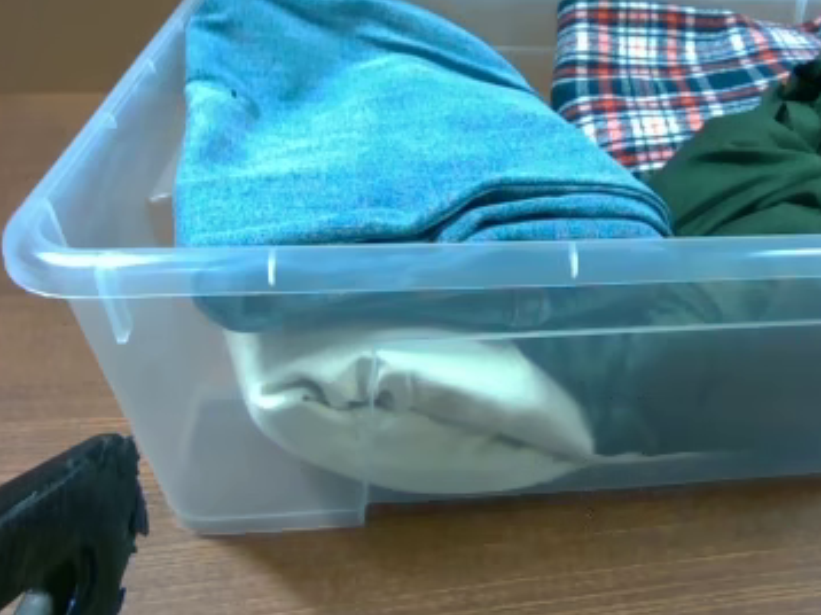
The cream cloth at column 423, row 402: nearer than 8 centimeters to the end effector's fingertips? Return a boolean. False
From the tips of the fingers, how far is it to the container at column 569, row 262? Approximately 10.7 centimeters.
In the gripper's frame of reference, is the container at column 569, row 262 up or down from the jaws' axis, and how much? Down: 2.8 centimeters.
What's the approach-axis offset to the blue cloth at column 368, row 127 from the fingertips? Approximately 21.2 centimeters.
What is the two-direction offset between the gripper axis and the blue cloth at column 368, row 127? Left: 5.5 centimeters, down: 3.1 centimeters.
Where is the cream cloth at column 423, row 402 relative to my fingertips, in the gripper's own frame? Left: 2.5 centimeters, down: 8.3 centimeters, forward: 10.9 centimeters.
